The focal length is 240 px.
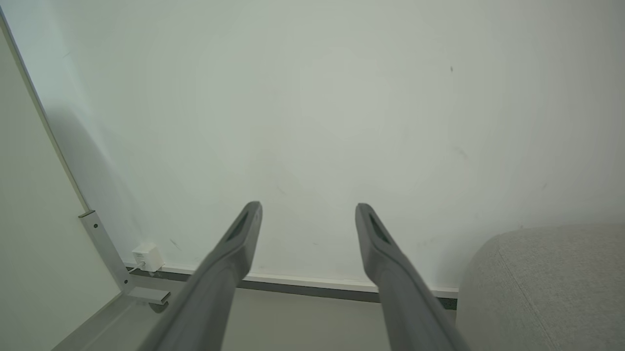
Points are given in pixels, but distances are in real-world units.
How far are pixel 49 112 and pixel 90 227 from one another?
0.46 metres

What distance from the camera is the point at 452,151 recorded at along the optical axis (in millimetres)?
487

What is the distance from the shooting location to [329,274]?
72.3 cm

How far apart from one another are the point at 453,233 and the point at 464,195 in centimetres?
10.0

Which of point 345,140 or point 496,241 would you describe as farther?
point 345,140

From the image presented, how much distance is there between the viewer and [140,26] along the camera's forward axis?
563 mm

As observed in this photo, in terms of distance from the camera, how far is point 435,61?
0.43m

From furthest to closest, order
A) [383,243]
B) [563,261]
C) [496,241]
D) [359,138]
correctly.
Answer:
[359,138], [496,241], [563,261], [383,243]

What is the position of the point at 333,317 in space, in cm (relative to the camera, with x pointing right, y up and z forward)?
(6.5, -35.3, 68.6)

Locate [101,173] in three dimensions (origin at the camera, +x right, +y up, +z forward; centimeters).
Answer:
(-74.6, 7.9, 82.7)

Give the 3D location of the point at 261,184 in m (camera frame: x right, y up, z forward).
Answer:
(-0.137, 0.031, 0.653)

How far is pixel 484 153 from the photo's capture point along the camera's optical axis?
47.1cm

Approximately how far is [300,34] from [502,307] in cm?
57.9

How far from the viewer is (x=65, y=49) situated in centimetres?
65.4

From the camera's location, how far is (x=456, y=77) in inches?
17.01

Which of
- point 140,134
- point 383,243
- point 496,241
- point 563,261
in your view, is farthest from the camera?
point 140,134

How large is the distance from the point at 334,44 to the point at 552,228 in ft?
1.65

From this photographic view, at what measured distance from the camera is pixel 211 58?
550 mm

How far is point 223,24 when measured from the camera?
510 mm

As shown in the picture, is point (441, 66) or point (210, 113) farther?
point (210, 113)

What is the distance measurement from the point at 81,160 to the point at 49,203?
273 mm

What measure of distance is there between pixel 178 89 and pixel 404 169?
1.959ft

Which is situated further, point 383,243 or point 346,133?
point 346,133
